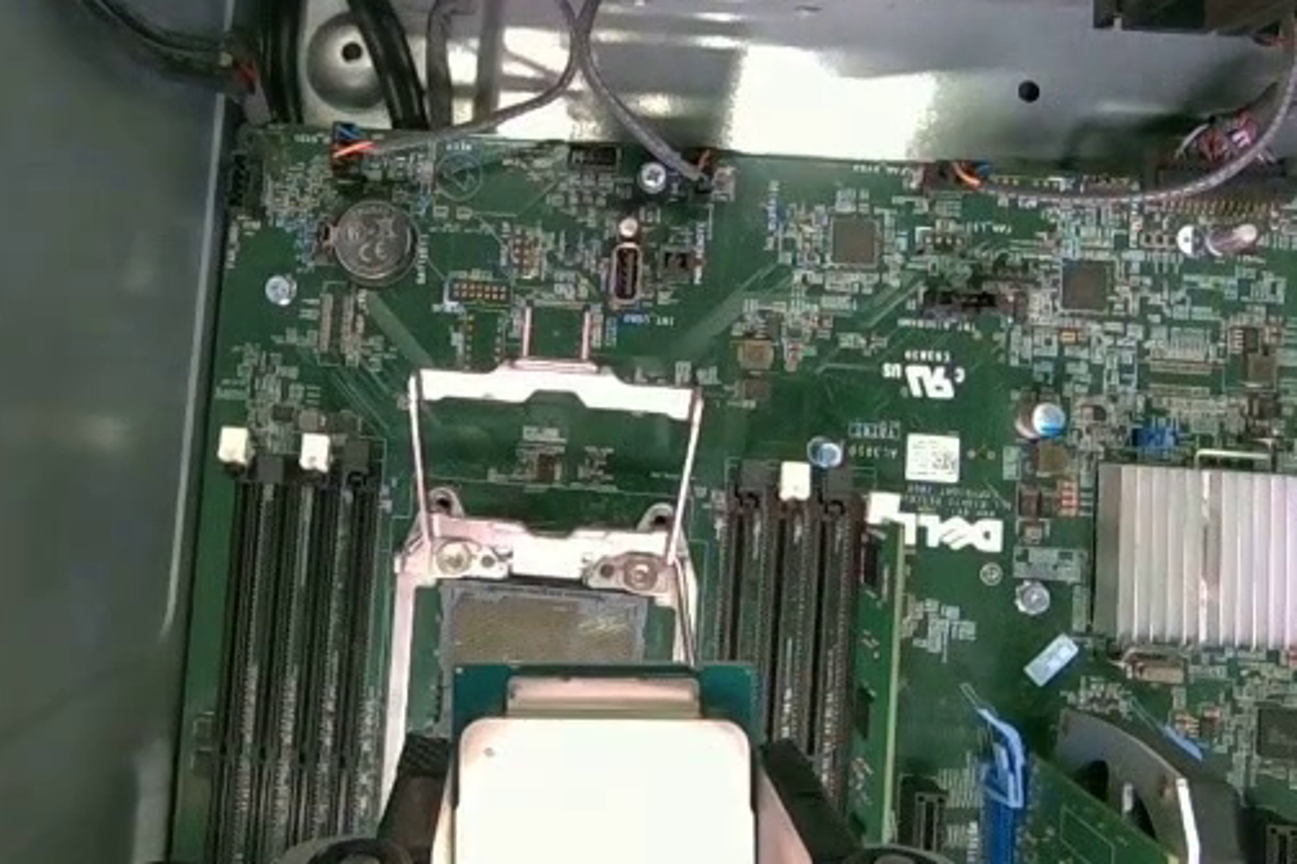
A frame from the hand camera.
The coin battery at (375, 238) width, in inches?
About 0.9 inches
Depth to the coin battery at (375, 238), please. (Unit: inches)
About 10.3 inches
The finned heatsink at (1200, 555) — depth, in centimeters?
About 24.0 centimeters
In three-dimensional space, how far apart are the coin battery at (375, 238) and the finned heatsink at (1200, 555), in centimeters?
About 21.4 centimeters
